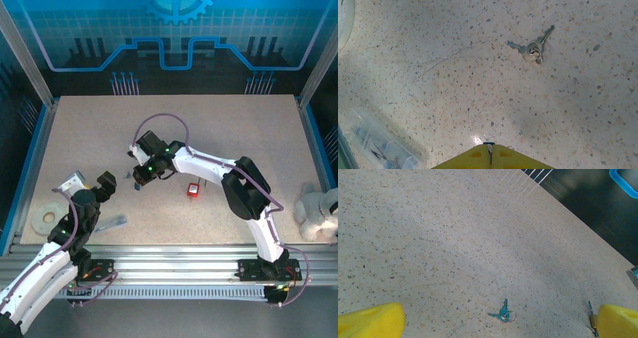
The fingertips would draw even with the key located at (503, 313) after a forward move of 12 cm.
